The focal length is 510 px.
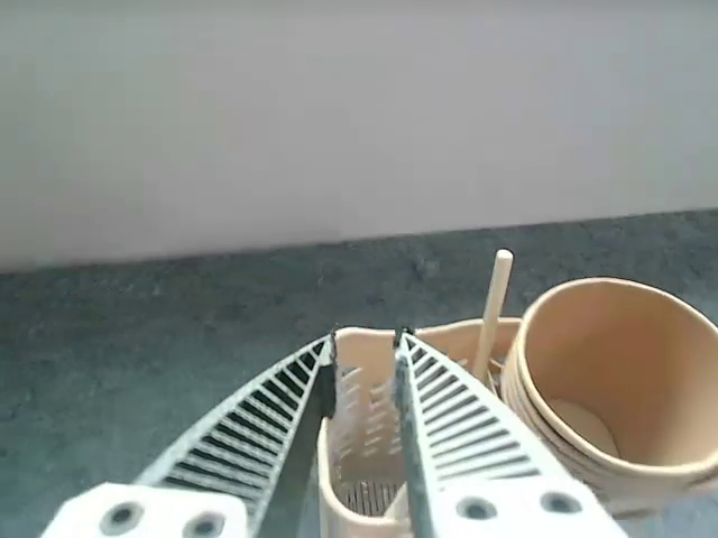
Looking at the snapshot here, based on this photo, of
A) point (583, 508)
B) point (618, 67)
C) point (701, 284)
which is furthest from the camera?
point (701, 284)

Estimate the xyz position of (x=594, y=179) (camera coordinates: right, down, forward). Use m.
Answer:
(0.207, -0.079, 0.448)

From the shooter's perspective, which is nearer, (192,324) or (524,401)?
(524,401)

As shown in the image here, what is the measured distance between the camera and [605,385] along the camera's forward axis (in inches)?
8.91

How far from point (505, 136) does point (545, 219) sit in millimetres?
114

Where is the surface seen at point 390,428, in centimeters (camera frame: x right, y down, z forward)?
(1.8, 8.8, 28.0)

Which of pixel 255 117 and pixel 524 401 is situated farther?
pixel 255 117

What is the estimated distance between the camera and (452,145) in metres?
0.397

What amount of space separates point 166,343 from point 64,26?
0.706ft

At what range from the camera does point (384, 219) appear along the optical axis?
44.4 cm

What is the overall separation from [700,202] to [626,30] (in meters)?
0.231

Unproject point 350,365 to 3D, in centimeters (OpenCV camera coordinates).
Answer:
(-0.4, 4.4, 23.0)

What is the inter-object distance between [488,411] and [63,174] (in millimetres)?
369

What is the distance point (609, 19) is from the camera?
337mm

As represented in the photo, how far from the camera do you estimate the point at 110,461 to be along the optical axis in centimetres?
31.9

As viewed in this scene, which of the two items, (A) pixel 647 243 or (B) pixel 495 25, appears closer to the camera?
(B) pixel 495 25

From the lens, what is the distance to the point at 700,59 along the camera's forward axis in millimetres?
371

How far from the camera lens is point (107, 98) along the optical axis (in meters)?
0.327

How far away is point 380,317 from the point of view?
0.399 metres

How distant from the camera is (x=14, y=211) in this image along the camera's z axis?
0.380 metres

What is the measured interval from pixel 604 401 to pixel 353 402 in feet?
0.383

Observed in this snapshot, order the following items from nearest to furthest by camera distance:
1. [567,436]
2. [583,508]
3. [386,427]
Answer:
[583,508] → [567,436] → [386,427]

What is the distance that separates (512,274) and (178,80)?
0.297 metres
